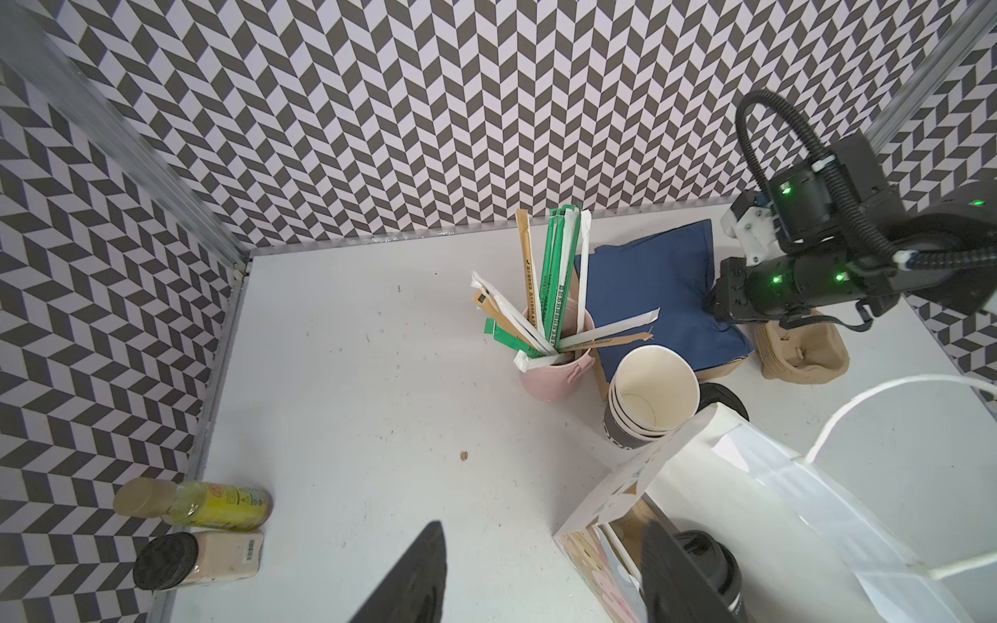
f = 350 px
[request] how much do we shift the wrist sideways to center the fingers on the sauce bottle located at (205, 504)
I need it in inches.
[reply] 12.5 inches left or so.
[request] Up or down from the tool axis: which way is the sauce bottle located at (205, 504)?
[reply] The gripper should go down.
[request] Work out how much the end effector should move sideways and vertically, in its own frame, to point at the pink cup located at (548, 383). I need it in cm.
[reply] The gripper should go 2.9 centimetres right and 17.1 centimetres down.
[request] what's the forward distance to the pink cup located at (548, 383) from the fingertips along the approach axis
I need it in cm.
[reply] That'd be 31.6 centimetres.
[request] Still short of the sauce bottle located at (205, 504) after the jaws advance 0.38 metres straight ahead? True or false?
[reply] False.
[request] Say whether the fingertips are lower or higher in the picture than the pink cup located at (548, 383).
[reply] The fingertips are lower in the picture.
